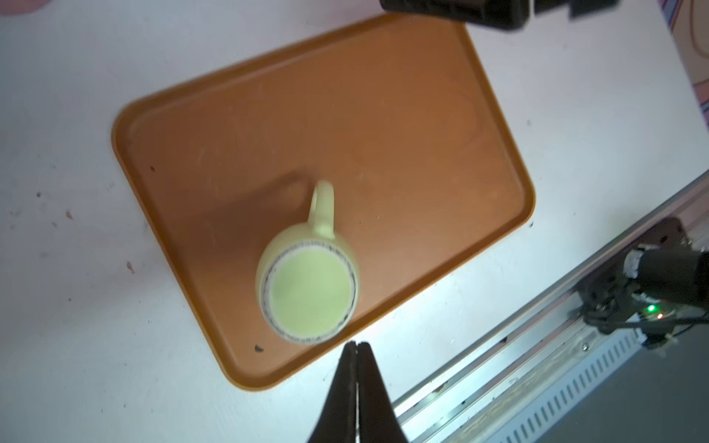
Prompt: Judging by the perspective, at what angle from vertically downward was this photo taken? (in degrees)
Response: 12

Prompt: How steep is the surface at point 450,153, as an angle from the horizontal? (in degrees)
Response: 0

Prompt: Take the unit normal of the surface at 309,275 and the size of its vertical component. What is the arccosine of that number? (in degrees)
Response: 7

